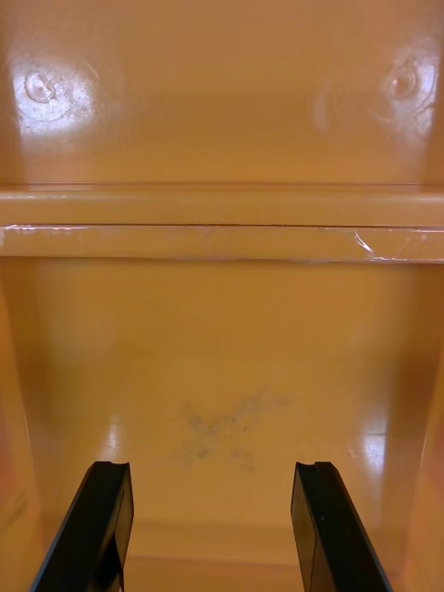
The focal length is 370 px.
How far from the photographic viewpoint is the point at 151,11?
200 millimetres

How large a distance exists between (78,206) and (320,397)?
0.656 ft

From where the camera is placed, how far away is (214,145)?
21.8cm

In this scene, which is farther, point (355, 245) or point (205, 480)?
point (205, 480)

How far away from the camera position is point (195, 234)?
167mm

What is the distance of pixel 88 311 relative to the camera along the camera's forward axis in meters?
0.251

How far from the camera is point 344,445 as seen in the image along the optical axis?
268 millimetres

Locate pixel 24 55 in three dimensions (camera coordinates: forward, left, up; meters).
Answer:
(0.209, 0.110, 0.140)

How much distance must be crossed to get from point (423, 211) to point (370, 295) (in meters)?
0.087

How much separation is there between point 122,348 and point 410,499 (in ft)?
0.810

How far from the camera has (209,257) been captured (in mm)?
171

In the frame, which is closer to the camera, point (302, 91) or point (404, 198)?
point (404, 198)

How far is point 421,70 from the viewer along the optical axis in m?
0.202

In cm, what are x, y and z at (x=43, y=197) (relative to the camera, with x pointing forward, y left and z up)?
(16.8, 7.9, 4.5)

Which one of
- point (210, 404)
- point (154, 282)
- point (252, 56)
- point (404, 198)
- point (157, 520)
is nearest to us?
point (404, 198)

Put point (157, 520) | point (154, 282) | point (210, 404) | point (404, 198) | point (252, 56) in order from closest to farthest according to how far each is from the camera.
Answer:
point (404, 198) < point (252, 56) < point (154, 282) < point (210, 404) < point (157, 520)

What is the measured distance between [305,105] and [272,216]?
0.092 metres

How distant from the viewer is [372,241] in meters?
0.163

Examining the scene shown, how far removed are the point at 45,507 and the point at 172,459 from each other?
0.393 ft

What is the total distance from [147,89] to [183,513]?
1.010 feet

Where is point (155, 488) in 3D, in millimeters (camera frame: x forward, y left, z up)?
(287, 46, -153)

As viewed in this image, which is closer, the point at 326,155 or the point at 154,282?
the point at 326,155

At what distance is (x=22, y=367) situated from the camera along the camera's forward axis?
26.5cm
